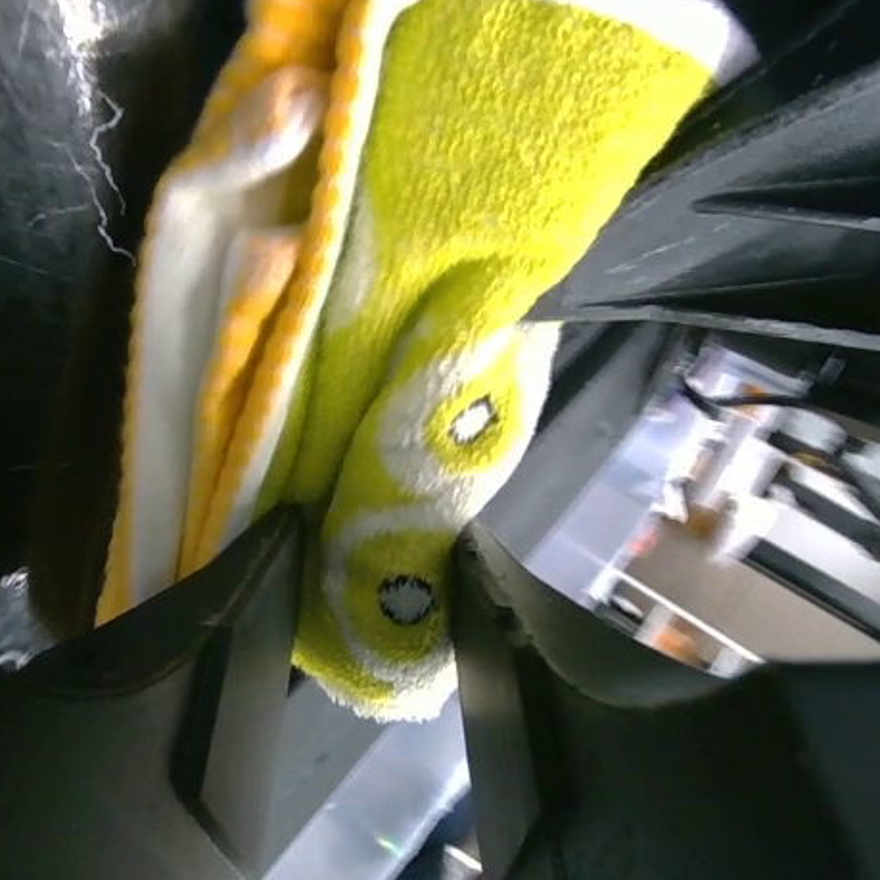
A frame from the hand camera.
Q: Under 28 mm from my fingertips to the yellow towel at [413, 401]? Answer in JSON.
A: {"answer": false}
